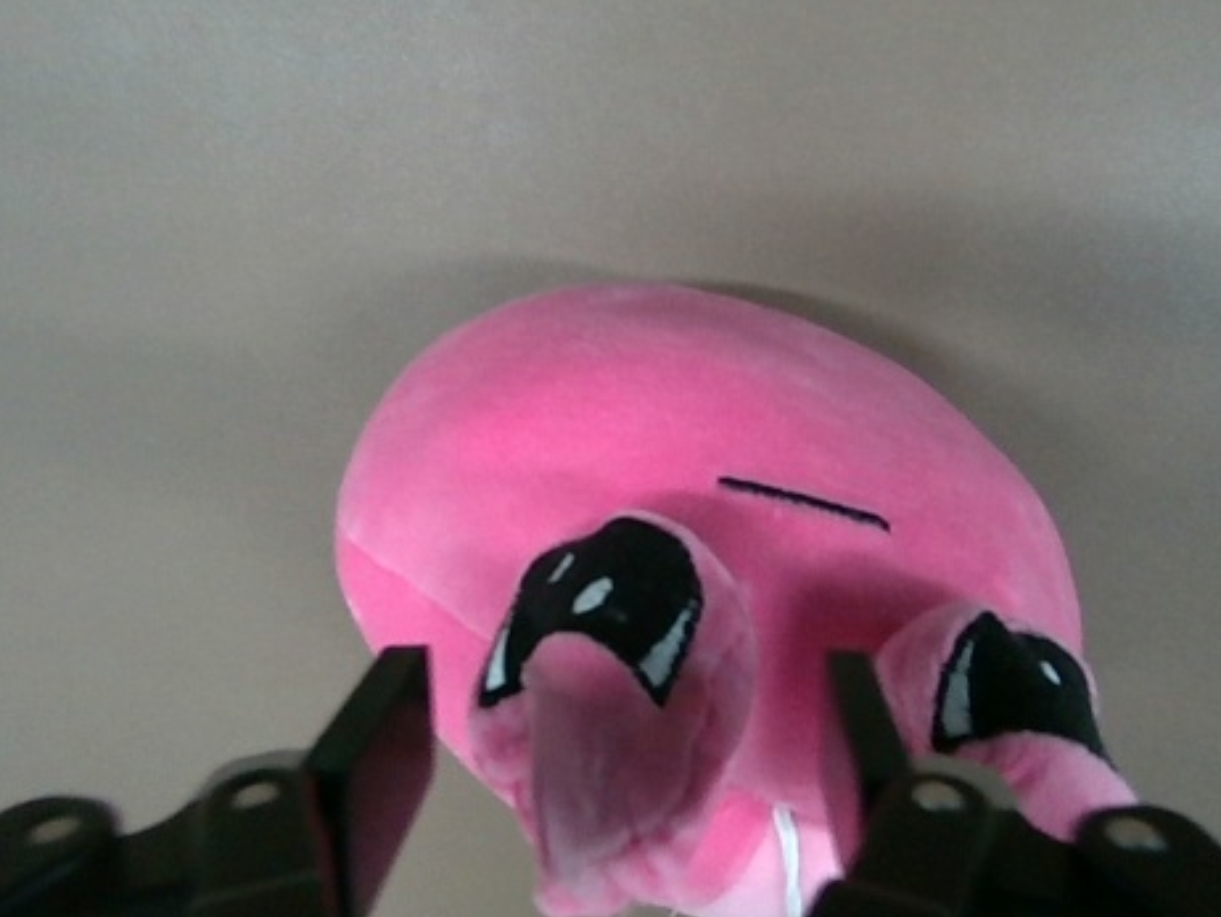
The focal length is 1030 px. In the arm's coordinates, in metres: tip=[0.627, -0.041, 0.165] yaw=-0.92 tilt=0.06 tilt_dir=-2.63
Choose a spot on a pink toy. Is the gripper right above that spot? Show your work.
Pink toy: at (630, 500)
Going straight down, the gripper lands at: (623, 734)
Error right in the image ~ 0.000 m
Error up in the image ~ 0.029 m
Image right, in the arm's axes = (cos(yaw), sin(yaw)) = (cos(-0.92), sin(-0.92)) = (0.606, -0.796)
Image up, in the arm's axes = (-sin(yaw), cos(yaw)) = (0.796, 0.606)
Move = error right * image right + error up * image up = 0.000 * (0.606, -0.796) + 0.029 * (0.796, 0.606) = (0.023, 0.018) m
New position = tip + move = (0.627, -0.041) + (0.023, 0.018) = (0.650, -0.023) m
Length of the move = sqrt(0.023**2 + 0.018**2) = 0.029 m
Lined up (within 0.02 m)? 0.029 >= 0.02, so no
